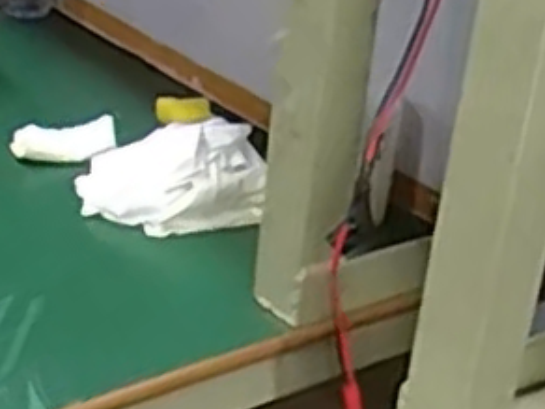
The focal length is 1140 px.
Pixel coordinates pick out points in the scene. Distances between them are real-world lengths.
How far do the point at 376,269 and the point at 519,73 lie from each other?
265 millimetres

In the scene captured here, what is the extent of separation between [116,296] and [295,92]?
0.660 feet

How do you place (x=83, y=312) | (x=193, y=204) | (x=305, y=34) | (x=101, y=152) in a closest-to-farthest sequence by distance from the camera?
(x=305, y=34), (x=83, y=312), (x=193, y=204), (x=101, y=152)

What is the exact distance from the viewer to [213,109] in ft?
3.300

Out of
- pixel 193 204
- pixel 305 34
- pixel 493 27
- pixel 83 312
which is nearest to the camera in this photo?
pixel 493 27

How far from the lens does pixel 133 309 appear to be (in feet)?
2.548

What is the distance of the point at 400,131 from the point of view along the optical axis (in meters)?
0.878

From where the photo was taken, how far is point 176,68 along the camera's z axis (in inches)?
45.16

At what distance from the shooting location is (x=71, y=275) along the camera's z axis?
0.777m

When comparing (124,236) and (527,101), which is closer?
(527,101)

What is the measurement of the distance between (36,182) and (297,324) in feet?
0.943

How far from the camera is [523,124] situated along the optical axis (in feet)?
1.768

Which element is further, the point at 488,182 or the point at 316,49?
the point at 316,49

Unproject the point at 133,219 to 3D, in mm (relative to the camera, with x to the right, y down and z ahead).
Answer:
(-104, 11, 846)

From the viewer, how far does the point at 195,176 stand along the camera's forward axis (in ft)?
2.784

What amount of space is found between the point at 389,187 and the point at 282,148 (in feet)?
0.721

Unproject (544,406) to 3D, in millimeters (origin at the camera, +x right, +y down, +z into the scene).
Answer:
(158, 118, 691)

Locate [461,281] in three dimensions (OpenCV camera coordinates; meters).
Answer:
(0.094, 0.038, 0.584)

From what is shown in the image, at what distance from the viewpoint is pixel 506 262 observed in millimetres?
576

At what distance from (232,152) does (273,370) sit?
239mm

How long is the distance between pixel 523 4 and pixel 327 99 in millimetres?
202

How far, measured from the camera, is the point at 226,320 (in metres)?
0.766

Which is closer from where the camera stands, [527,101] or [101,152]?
[527,101]
